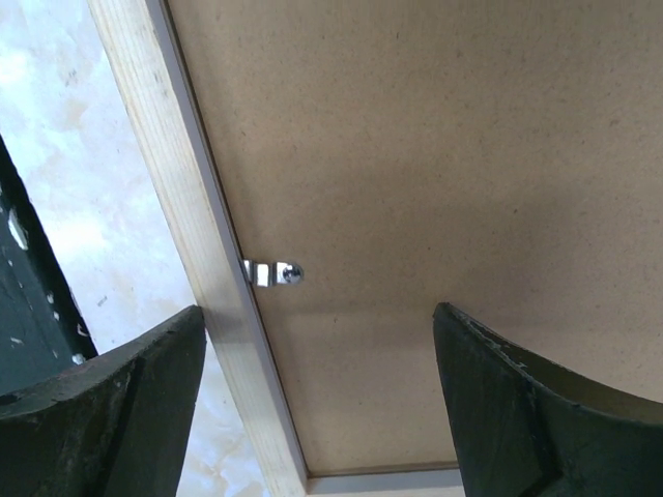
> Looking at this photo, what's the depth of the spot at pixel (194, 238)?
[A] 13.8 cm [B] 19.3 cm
[A] 13.8 cm
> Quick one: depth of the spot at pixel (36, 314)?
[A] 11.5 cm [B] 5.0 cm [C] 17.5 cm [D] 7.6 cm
[C] 17.5 cm
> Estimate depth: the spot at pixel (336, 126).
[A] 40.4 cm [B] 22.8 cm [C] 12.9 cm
[C] 12.9 cm
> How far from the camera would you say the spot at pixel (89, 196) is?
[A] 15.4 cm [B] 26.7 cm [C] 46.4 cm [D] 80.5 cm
[A] 15.4 cm
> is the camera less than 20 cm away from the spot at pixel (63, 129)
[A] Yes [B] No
[A] Yes
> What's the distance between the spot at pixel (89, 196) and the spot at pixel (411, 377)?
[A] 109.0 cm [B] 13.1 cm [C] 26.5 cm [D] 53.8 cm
[B] 13.1 cm
